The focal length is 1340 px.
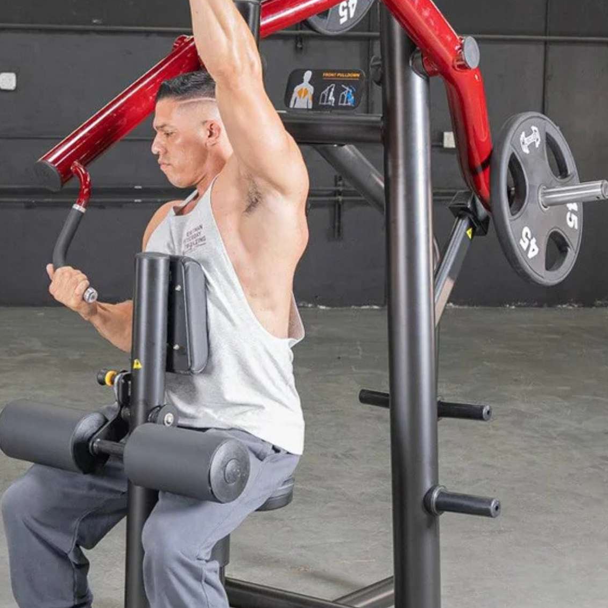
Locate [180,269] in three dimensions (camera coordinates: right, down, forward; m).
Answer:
(-0.24, -0.07, 2.57)

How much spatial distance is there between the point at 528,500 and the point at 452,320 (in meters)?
4.00

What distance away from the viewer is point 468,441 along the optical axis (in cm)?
525

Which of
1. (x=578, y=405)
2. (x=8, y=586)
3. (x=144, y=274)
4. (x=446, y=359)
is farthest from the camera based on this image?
(x=446, y=359)

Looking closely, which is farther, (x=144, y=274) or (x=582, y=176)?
(x=582, y=176)

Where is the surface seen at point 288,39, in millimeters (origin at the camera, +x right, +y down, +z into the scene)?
(-105, -1718, 8764)

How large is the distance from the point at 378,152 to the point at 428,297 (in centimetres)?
620

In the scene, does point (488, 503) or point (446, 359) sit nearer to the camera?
point (488, 503)

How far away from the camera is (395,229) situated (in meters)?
2.90

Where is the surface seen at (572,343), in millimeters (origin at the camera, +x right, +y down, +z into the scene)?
(1507, 220, 7638)

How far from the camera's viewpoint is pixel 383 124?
2916 millimetres

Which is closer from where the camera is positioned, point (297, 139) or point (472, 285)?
point (297, 139)

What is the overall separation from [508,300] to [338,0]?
6274 mm

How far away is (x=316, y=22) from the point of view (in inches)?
120

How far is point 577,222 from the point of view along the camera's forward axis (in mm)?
3068

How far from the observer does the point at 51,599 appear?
8.86 feet

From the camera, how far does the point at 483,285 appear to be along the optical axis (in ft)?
29.5

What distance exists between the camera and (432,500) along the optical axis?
2.88 m

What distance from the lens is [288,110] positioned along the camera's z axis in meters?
3.03

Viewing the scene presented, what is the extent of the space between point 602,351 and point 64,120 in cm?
367

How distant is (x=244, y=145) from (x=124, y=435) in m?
0.68

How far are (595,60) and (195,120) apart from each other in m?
6.80

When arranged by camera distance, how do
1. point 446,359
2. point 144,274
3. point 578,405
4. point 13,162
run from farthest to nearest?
point 13,162, point 446,359, point 578,405, point 144,274
